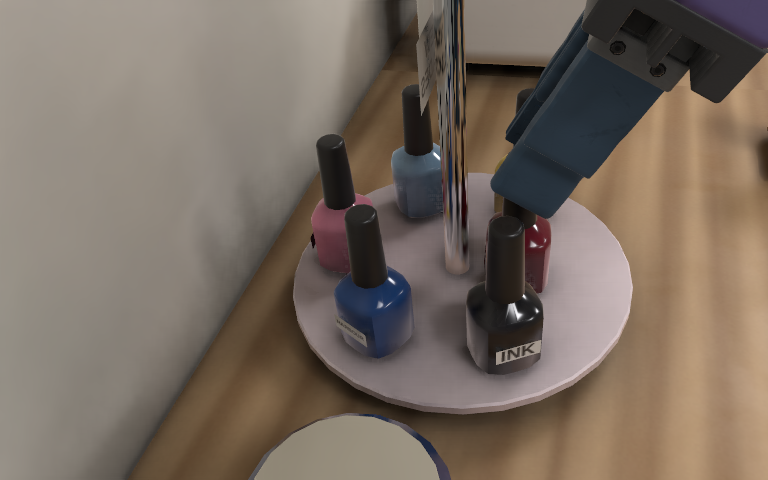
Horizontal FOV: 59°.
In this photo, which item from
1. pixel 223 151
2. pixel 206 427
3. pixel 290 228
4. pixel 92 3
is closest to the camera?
pixel 92 3

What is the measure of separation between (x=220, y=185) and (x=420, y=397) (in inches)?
5.86

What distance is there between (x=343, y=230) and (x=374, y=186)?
12.0 centimetres

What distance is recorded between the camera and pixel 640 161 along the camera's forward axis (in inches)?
17.35

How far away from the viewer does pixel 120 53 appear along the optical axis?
26.6 cm

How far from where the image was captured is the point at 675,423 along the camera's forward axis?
0.295 metres

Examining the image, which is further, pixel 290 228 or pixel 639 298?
pixel 290 228

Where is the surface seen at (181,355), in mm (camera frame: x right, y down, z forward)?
(-99, 56, 333)

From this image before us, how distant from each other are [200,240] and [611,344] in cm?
20.0

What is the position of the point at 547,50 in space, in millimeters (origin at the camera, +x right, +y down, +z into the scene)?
(120, -139, 503)

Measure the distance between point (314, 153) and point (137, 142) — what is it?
0.619ft

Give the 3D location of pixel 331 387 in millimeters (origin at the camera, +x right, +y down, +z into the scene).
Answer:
(-25, 70, 327)

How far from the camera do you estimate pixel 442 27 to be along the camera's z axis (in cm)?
26.1

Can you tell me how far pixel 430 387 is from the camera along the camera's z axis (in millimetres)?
295

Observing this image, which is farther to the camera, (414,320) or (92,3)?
(414,320)

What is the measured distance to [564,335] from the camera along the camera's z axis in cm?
31.0

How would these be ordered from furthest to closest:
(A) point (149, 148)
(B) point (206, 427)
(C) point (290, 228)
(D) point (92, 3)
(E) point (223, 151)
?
(C) point (290, 228) → (E) point (223, 151) → (B) point (206, 427) → (A) point (149, 148) → (D) point (92, 3)

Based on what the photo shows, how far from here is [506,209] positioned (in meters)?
0.307

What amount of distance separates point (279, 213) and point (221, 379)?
0.120 metres

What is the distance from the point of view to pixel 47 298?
0.244 m

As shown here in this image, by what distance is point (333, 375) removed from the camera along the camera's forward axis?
333 mm

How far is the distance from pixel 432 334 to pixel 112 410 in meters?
0.142

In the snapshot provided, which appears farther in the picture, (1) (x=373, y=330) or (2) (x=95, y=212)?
(1) (x=373, y=330)
